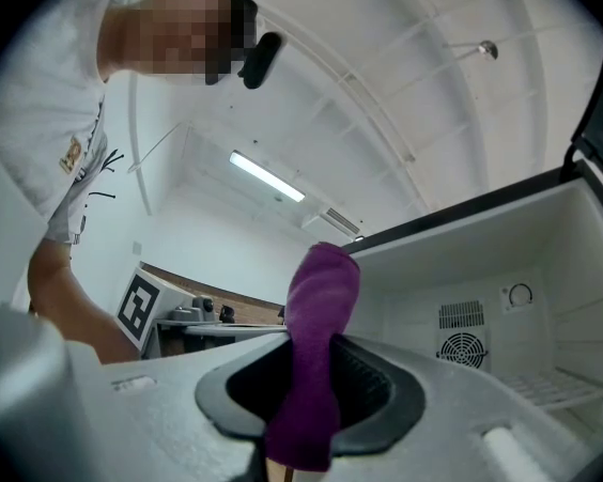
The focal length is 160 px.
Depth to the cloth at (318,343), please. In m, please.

Roughly 0.09 meters

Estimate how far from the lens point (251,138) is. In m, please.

Roughly 2.43 meters

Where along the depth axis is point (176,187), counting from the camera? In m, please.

Roughly 2.90 meters

